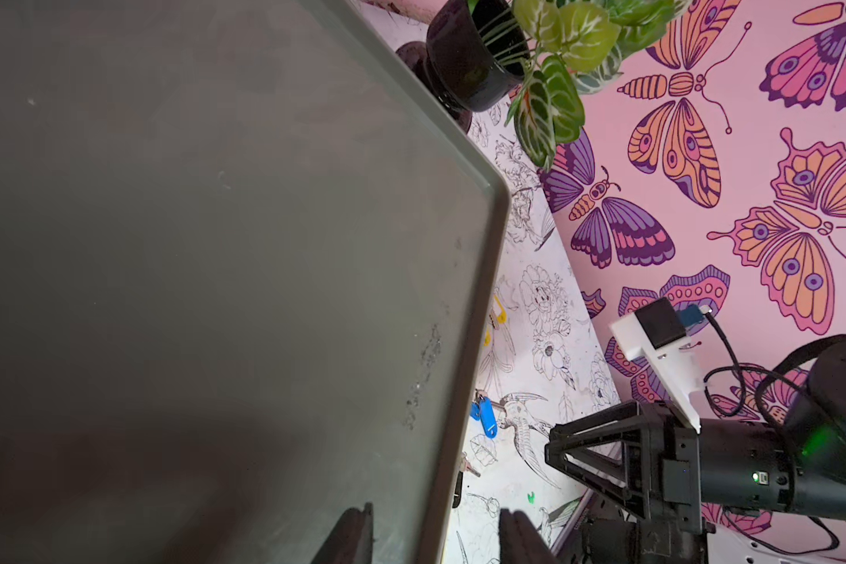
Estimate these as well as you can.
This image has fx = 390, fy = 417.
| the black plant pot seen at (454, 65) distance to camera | 34.4 centimeters |
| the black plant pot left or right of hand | Right |
